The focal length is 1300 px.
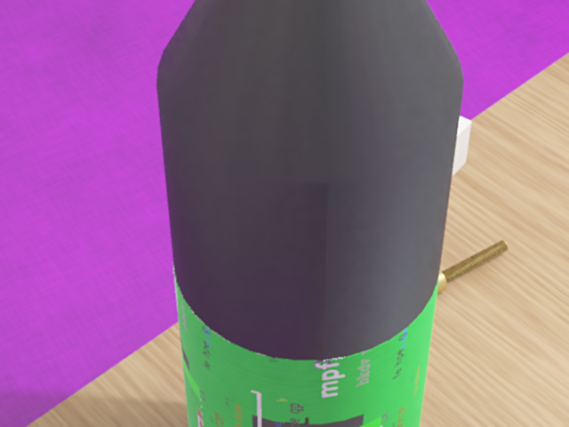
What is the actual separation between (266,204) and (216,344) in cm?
7.6

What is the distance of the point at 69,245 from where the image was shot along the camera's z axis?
0.64m

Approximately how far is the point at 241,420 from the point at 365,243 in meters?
0.10

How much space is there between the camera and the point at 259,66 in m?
0.34

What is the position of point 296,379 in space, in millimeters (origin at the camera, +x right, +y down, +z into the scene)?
(4, 52, 406)

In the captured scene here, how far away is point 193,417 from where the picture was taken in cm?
46.6

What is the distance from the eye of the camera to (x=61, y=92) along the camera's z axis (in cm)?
72.0

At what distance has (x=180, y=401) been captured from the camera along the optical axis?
57.7cm

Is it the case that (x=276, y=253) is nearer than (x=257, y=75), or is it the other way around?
(x=257, y=75)

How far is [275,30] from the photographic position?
332 millimetres

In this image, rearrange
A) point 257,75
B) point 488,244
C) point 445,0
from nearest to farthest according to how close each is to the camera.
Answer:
point 257,75, point 488,244, point 445,0

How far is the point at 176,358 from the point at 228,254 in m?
0.23

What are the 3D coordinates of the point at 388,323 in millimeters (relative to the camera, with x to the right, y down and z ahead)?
(32, 34, 398)

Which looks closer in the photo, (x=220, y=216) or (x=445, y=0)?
(x=220, y=216)

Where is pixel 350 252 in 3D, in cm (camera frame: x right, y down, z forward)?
(1.9, 1.1, 36.5)

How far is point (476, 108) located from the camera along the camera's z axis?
711 millimetres

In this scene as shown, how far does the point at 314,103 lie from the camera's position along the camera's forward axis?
336 mm

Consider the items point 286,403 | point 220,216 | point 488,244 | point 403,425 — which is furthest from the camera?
point 488,244

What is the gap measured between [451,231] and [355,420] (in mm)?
234

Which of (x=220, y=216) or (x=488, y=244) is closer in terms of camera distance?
(x=220, y=216)

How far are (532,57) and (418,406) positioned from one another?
335mm

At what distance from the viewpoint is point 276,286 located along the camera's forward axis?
0.38 metres

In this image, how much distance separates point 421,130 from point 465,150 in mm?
328
